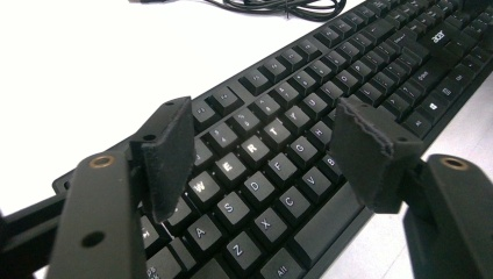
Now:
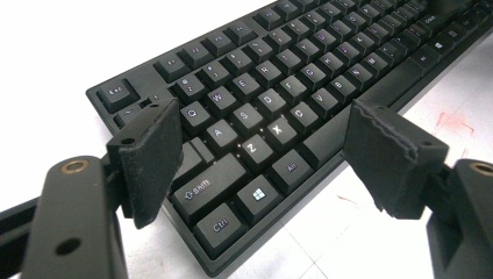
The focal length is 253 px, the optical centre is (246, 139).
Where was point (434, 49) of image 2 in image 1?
[428, 111]
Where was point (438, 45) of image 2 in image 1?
[433, 106]
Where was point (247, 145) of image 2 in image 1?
[233, 246]
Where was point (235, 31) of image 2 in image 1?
[220, 101]
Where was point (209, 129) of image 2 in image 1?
[192, 228]
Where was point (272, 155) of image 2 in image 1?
[261, 255]
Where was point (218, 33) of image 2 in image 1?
[201, 103]
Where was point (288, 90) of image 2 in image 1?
[278, 171]
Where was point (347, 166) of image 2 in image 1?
[342, 252]
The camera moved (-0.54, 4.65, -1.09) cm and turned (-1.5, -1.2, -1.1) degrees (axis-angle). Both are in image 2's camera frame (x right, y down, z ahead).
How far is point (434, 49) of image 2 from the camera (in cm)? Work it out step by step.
In image 1: (428, 111)
Lens distortion: small
Without the rotation = (428, 111) rotated by (1.5, 1.2, 1.1) degrees = (437, 107)
Shift in y = 107 − 49 = 58 px
Pixels from centre = 107 − 139 = -32 px
Depth = (focal length × move down − pixels from centre × move ahead) ÷ shift = (253 × 4.65 − (-32) × (-1.09)) ÷ 58 = (1176.45 − 34.88) ÷ 58 = 1141.57 ÷ 58 = 19.7 cm
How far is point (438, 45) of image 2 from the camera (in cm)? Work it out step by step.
In image 1: (433, 106)
Lens distortion: small
Without the rotation = (433, 106) rotated by (1.5, 1.2, 1.1) degrees = (443, 102)
Shift in y = 102 − 45 = 57 px
Pixels from centre = 102 − 139 = -37 px
Depth = (focal length × move down − pixels from centre × move ahead) ÷ shift = (253 × 4.65 − (-37) × (-1.09)) ÷ 57 = (1176.45 − 40.33) ÷ 57 = 1136.12 ÷ 57 = 19.9 cm
